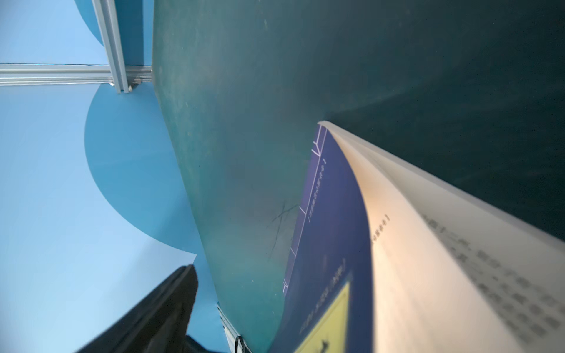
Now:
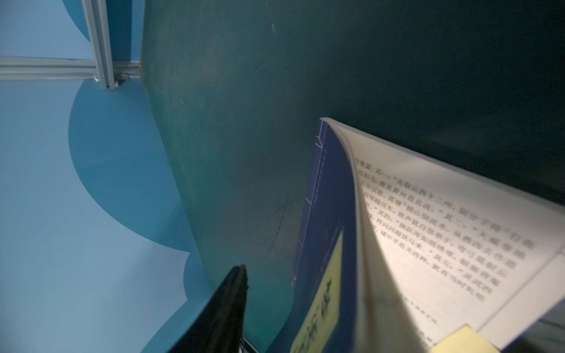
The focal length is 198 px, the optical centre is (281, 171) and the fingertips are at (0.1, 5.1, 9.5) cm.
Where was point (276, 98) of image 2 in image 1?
[270, 99]
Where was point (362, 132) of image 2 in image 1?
[362, 140]
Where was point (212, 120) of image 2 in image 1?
[213, 122]
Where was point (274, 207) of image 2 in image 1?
[271, 214]
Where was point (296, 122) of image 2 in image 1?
[290, 124]
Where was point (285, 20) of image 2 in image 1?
[278, 14]
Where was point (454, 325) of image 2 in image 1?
out of view
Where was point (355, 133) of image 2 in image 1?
[356, 142]
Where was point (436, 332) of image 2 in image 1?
out of view
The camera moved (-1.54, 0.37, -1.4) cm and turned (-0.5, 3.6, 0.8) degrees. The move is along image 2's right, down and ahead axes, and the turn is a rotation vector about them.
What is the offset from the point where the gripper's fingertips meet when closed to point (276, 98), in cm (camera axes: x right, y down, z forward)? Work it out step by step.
Same point in image 1: (270, 99)
Lens distortion: small
Without the rotation = (270, 99) rotated by (0.5, -3.6, -0.8) degrees = (256, 97)
Disparity in x = 256 - 276 = -20 px
Pixels from centre = 256 - 281 = -25 px
Depth = (focal length × move right - pixels from centre × move ahead) / disparity = (198 × (-1.54) - (-25) × (-1.4)) / (-20) = (-304.92 - 35) / (-20) = -339.92 / (-20) = 17.0 cm
Right of the camera ≈ -0.4 cm
Down from the camera ≈ -5.8 cm
Offset = (right, down, depth) - fingertips = (-0.4, -5.8, 17.0) - (0.1, 5.1, 9.5) = (-0.5, -10.9, 7.5) cm
Between the fingers? no
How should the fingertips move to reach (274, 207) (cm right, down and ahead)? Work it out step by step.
Same point in image 1: (271, 214)
Lens distortion: small
Without the rotation = (271, 214) rotated by (0.5, -3.6, -0.8) degrees = (259, 213)
Disparity in x = 259 - 274 = -15 px
Pixels from centre = 259 - 281 = -22 px
Depth = (focal length × move right - pixels from centre × move ahead) / disparity = (198 × (-1.54) - (-22) × (-1.4)) / (-15) = (-304.92 - 30.8) / (-15) = -335.72 / (-15) = 22.4 cm
Right of the camera ≈ -0.7 cm
Down from the camera ≈ 3.8 cm
Offset = (right, down, depth) - fingertips = (-0.7, 3.8, 22.4) - (0.1, 5.1, 9.5) = (-0.8, -1.3, 12.9) cm
Between the fingers? no
